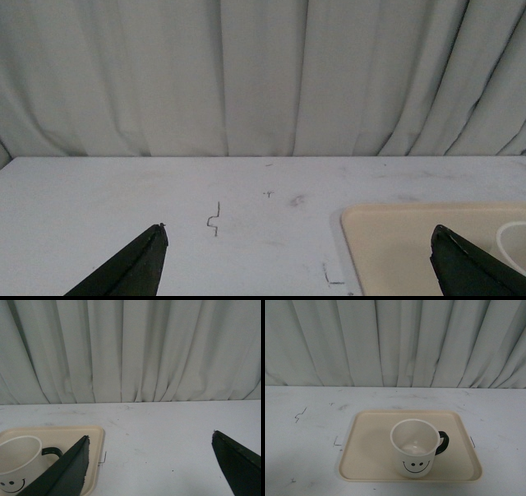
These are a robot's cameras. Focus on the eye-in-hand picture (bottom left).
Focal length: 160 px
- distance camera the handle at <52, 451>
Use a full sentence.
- Relative to the camera, the handle at <52, 451> sits at a depth of 33.1cm.
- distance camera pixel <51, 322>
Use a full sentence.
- Relative to the camera, pixel <51, 322> sits at a depth of 45.8cm.
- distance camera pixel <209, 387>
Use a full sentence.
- Relative to the camera, pixel <209, 387> sits at a depth of 61.2cm.
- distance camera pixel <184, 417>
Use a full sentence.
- Relative to the camera, pixel <184, 417> sits at a depth of 56.5cm.
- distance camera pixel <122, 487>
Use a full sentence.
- Relative to the camera, pixel <122, 487> sits at a depth of 34.6cm.
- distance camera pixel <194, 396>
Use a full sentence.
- Relative to the camera, pixel <194, 396> sits at a depth of 64.2cm.
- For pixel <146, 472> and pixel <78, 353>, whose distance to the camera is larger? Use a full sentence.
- In terms of distance to the camera, between pixel <146, 472> and pixel <78, 353> the larger belongs to pixel <78, 353>.
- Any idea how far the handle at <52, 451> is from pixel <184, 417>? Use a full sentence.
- The handle at <52, 451> and pixel <184, 417> sit about 42.2cm from each other.
